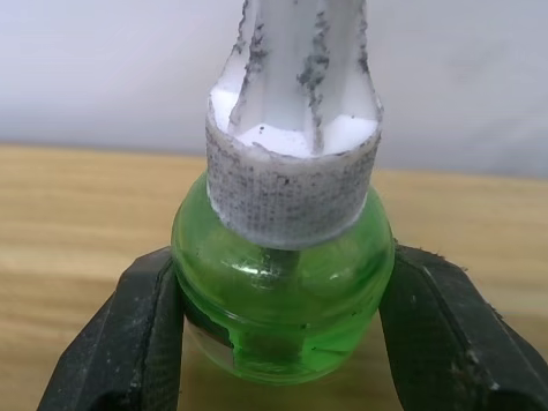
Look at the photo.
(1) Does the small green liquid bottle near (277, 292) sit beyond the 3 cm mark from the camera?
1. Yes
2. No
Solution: 1.
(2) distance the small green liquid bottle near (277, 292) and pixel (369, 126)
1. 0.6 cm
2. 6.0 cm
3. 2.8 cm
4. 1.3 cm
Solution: 3.
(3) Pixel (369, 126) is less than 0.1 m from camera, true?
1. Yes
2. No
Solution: 1.
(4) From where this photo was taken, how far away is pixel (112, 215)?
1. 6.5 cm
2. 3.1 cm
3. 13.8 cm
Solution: 3.
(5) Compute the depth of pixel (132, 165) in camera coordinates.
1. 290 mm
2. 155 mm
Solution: 2.
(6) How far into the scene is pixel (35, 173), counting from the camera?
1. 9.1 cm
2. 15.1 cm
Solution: 2.
